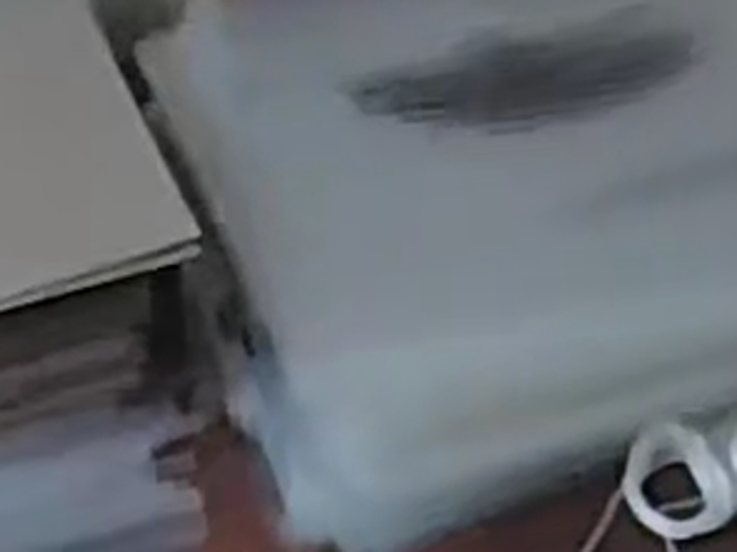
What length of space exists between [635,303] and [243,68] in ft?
0.52

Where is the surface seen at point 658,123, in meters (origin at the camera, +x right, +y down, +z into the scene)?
(0.094, -0.049, 0.579)

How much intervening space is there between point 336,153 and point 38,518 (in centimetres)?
15.0

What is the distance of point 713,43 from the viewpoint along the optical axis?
602 mm

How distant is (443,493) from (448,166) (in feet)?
0.38

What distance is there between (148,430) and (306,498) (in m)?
0.06

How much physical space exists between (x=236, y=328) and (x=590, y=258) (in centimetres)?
11.2

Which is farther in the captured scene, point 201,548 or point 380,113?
point 380,113

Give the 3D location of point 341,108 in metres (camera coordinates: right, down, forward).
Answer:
(-0.009, -0.055, 0.589)

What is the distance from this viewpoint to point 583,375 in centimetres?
52.9

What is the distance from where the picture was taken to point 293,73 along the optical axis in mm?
603

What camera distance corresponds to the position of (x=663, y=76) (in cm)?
59.2

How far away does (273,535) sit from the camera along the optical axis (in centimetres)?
51.1

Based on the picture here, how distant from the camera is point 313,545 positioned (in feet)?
1.66

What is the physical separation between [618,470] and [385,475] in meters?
0.07

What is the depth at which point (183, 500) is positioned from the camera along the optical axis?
52.1 cm

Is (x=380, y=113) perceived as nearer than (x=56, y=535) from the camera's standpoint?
No

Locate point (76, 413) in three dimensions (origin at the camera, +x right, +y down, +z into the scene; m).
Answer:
(-0.088, 0.042, 0.539)

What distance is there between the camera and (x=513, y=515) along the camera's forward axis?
512 millimetres

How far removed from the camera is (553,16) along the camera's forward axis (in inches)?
24.42
